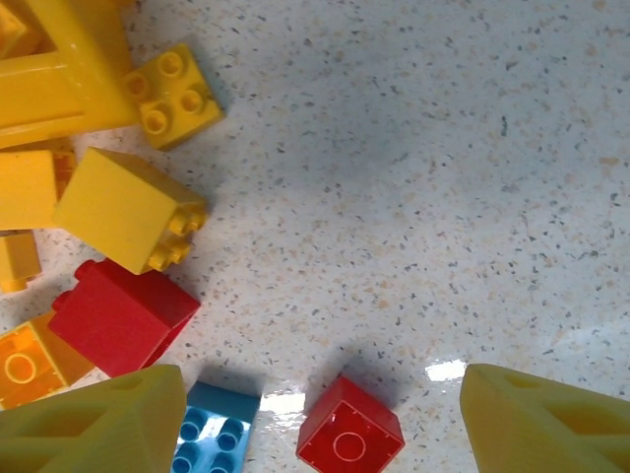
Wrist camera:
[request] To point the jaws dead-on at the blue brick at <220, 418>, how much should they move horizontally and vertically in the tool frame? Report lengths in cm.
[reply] left: 4.2 cm, down: 6.5 cm
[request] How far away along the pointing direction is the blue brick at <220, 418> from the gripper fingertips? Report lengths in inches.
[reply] approximately 1.7 in
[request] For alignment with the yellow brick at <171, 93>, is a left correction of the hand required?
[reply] yep
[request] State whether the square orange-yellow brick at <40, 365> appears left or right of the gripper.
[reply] left
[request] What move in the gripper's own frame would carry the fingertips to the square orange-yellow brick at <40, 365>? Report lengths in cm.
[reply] left: 11.6 cm, down: 4.4 cm, forward: 5.0 cm
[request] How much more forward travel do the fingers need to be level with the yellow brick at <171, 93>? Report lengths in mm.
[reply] approximately 94 mm
